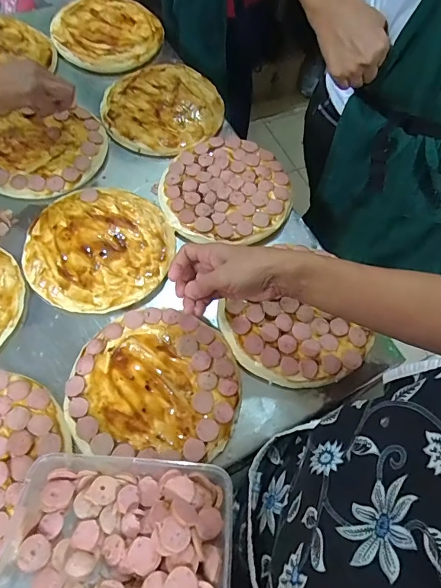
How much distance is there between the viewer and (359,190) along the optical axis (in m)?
0.695

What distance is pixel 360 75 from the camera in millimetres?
534

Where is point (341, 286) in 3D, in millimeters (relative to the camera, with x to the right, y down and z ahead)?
(122, -7, 406)

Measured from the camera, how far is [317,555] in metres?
0.222

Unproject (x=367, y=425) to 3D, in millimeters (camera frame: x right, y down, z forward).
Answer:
(96, 86, 266)

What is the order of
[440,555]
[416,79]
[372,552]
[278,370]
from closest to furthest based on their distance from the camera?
[440,555]
[372,552]
[278,370]
[416,79]

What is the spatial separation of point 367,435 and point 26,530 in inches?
10.85

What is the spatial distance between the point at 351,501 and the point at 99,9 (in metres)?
0.925

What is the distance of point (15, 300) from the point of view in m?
0.517

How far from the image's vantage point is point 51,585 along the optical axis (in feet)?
1.021

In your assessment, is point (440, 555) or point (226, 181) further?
point (226, 181)

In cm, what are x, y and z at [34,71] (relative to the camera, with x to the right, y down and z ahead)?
(-24.7, -29.6, 53.8)

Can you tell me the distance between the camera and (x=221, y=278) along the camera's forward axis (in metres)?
0.420

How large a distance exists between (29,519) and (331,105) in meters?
0.703

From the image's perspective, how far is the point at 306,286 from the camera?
41.7cm

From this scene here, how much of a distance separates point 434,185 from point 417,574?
1.865 ft

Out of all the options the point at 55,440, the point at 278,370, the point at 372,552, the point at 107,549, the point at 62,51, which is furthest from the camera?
the point at 62,51

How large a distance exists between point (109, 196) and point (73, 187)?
0.203 feet

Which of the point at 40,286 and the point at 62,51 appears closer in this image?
the point at 40,286

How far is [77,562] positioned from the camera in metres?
0.316

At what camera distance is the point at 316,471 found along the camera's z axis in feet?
0.906

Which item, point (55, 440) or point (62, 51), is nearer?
point (55, 440)

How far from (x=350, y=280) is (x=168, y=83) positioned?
521 millimetres
